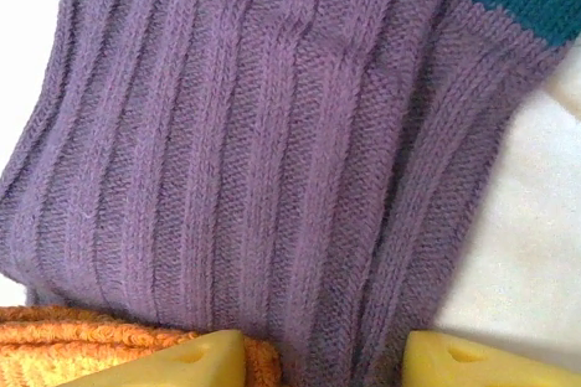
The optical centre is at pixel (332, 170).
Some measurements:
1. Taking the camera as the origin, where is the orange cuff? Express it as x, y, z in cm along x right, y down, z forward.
(-6.2, 3.5, 9.2)
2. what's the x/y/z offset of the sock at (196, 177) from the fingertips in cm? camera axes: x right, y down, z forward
(-2.5, -3.4, -0.5)
